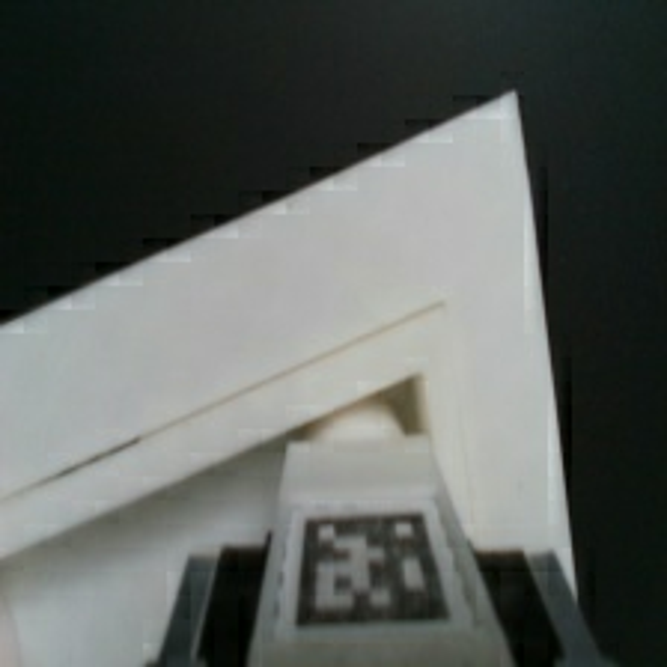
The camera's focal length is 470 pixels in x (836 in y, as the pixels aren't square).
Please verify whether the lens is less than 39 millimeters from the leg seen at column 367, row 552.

No.

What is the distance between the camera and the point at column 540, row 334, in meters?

0.098 meters.

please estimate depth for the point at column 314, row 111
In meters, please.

0.123 meters.

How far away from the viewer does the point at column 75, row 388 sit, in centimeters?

9.8 centimeters.

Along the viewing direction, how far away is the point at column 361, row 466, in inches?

3.1 inches.

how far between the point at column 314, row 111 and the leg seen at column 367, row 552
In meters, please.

0.079 meters.

